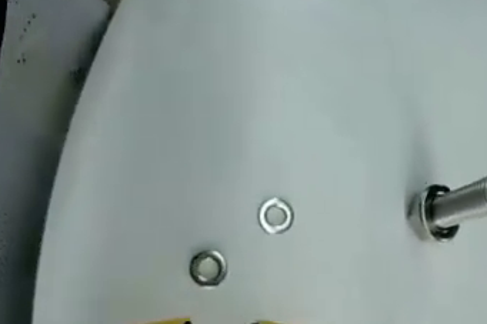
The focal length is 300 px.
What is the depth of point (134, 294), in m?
0.148
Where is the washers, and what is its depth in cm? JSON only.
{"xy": [210, 267], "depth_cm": 15.2}
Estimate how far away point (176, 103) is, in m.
0.175
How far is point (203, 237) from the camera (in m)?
0.155
